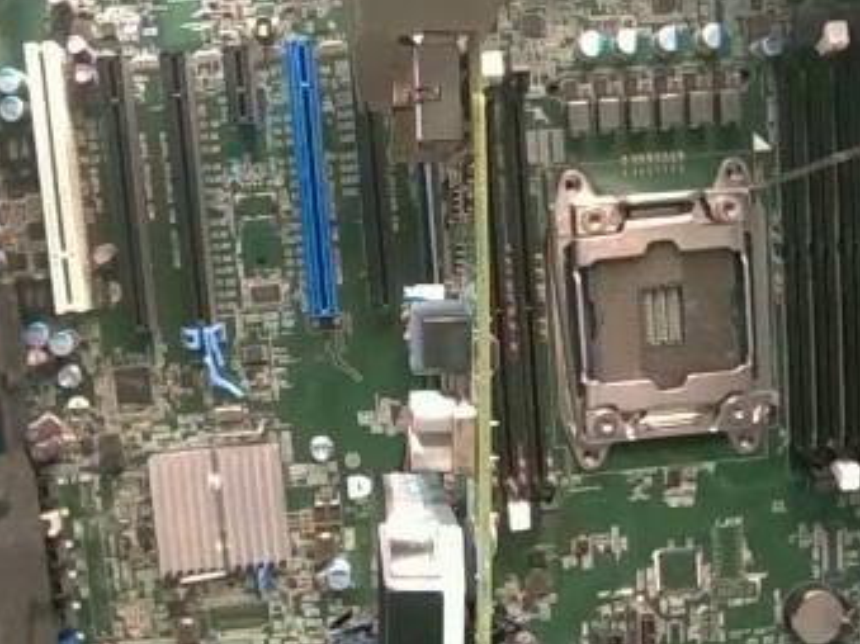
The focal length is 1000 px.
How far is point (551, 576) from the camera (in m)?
0.35
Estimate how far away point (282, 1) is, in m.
0.33
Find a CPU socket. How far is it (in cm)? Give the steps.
Position in the image: (663, 280)
Endpoints: (655, 193), (670, 436)
Span in the image = sqrt((670 - 655)^2 + (436 - 193)^2) = 243 px
Physical span: about 8.3 cm
Depth = focal length * physical span / span in the image = 1000 * 8.3 / 243 = 34.2 cm
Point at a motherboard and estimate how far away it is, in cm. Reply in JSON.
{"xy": [244, 287], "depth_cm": 33.6}
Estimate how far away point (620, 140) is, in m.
0.34
